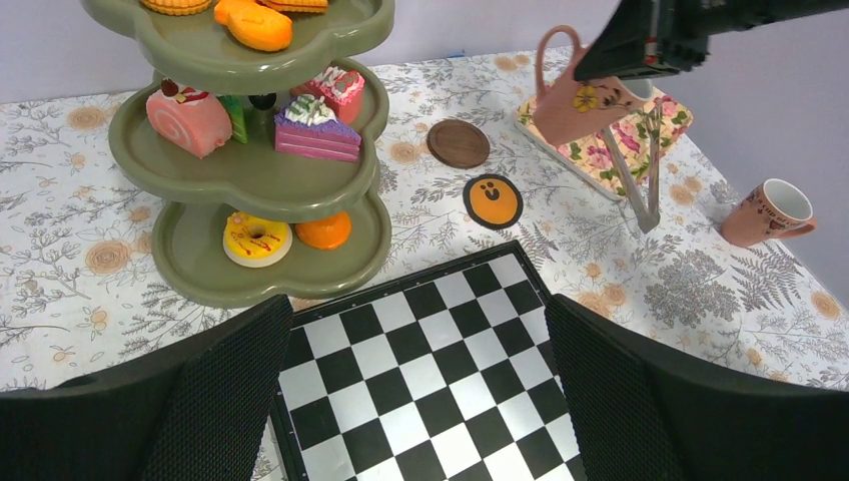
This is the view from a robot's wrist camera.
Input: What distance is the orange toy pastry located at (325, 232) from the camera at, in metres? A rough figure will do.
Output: 0.47 metres
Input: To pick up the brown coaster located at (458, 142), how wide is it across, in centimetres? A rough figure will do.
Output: 9 centimetres
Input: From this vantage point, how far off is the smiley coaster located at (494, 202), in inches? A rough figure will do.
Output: 22 inches
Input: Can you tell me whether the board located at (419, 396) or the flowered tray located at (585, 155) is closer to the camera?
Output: the board
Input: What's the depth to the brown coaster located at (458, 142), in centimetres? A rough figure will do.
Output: 61 centimetres
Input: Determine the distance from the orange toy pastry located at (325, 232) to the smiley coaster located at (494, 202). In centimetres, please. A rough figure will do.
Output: 23 centimetres
